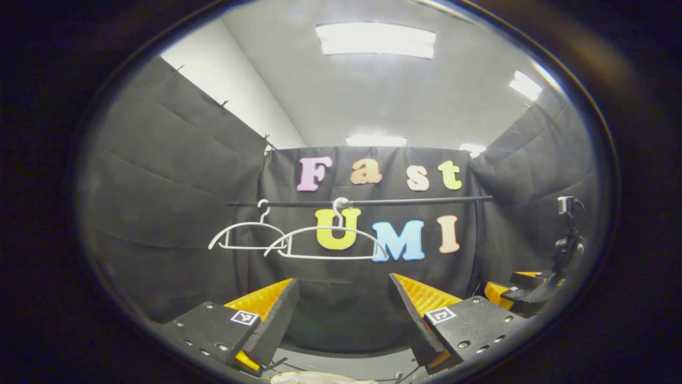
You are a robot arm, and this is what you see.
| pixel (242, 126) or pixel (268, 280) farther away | pixel (242, 126) |
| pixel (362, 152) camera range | 1.36 m |
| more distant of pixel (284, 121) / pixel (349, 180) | pixel (284, 121) |
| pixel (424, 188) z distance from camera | 1.13 m |
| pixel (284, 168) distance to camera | 1.49 m |
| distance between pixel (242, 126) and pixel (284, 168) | 0.62 m |
